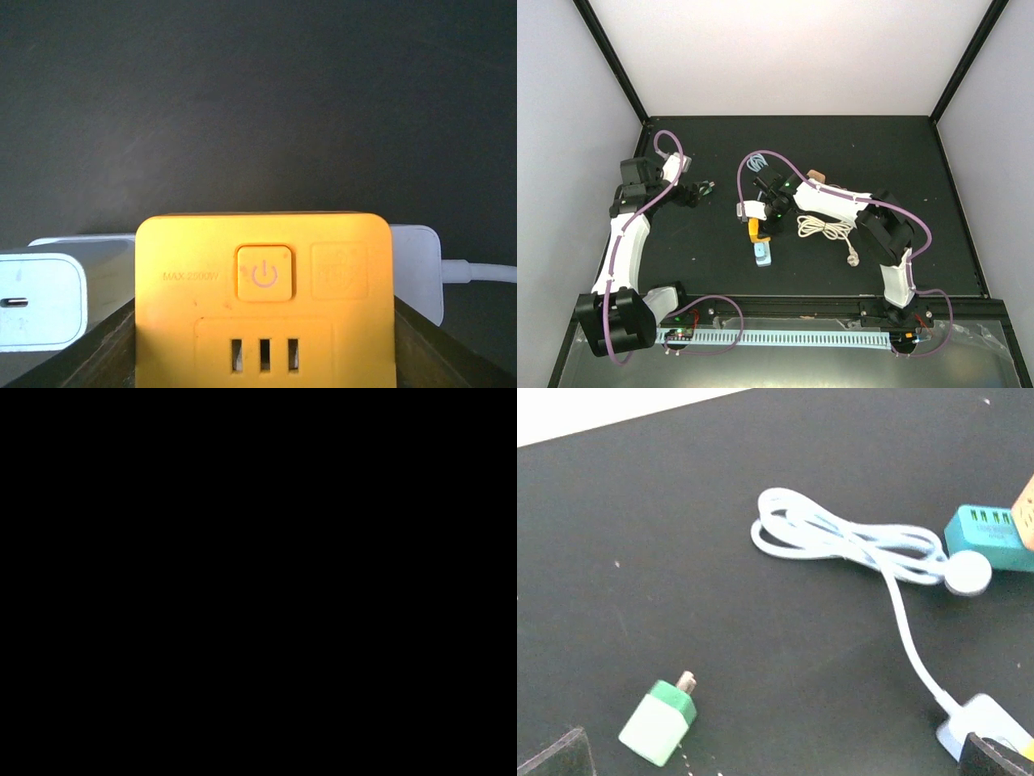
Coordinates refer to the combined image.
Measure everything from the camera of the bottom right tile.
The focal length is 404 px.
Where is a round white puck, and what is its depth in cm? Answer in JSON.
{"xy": [967, 574], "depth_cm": 34.2}
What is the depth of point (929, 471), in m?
0.449
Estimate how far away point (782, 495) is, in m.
0.407
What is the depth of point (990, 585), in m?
0.373
